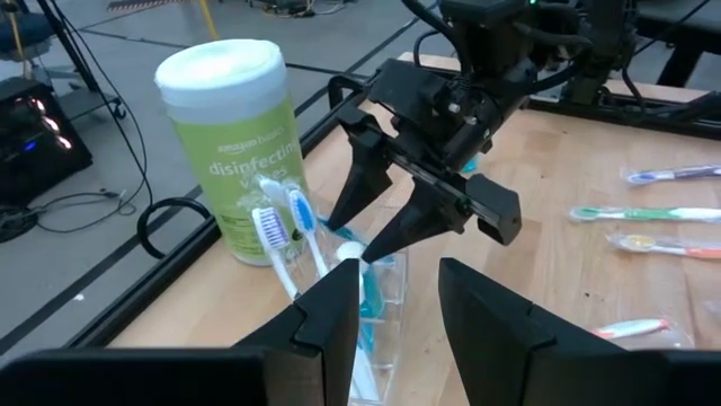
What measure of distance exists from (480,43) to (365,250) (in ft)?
0.551

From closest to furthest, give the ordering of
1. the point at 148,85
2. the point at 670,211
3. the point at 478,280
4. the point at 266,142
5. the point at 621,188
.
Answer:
1. the point at 478,280
2. the point at 266,142
3. the point at 670,211
4. the point at 621,188
5. the point at 148,85

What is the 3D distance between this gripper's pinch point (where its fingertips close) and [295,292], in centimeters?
16.3

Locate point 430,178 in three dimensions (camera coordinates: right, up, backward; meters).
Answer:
(0.050, 0.021, -0.272)

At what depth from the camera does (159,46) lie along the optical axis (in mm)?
3650

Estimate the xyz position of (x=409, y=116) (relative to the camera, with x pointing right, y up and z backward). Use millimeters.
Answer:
(30, 59, -241)

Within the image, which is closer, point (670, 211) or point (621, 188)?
point (670, 211)

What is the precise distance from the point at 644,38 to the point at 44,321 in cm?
209.8

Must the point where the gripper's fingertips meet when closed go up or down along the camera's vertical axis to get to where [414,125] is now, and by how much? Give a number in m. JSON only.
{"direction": "up", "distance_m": 0.079}

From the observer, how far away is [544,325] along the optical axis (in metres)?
0.065

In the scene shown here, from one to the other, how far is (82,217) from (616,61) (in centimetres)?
223.1

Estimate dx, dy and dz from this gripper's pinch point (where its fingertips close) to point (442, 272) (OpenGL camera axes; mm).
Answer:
(12, 1, 8)

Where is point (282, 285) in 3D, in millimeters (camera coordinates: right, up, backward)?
(-87, -85, -391)

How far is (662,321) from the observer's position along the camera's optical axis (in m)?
0.332

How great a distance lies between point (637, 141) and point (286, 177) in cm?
53.3

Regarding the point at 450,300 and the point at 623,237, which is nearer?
the point at 450,300

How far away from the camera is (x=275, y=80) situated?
0.981 ft

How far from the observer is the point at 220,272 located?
409 millimetres

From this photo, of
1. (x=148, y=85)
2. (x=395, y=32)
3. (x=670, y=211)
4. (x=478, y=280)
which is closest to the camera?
(x=478, y=280)

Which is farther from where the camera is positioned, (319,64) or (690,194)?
(319,64)

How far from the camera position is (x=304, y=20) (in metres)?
4.078

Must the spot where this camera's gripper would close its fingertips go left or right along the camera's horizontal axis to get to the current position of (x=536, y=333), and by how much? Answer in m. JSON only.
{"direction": "right", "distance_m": 0.020}

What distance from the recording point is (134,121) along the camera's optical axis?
8.123 feet

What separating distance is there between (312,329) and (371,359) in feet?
0.935

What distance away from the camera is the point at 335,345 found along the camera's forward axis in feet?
0.224

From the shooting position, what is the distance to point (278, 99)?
30.8cm

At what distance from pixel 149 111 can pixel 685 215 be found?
9.939ft
